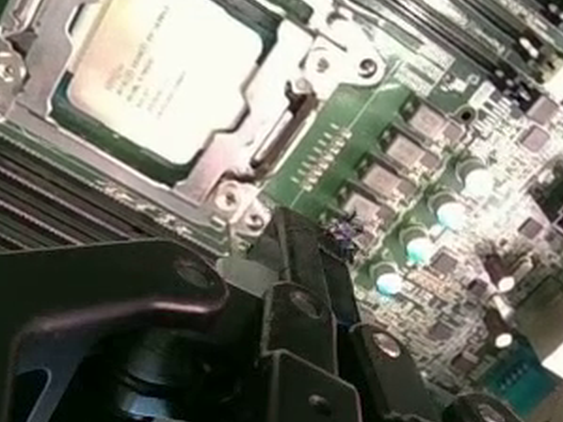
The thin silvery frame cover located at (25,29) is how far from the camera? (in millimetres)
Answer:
The thin silvery frame cover located at (25,29) sits about 196 mm away.
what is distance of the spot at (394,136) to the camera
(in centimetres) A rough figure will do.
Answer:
21 cm from the camera.
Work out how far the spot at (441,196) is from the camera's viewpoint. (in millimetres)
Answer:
I'd estimate 226 mm.
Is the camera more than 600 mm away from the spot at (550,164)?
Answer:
Nope
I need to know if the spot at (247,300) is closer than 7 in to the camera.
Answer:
Yep
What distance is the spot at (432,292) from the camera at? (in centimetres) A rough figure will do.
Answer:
It's about 24 cm away.
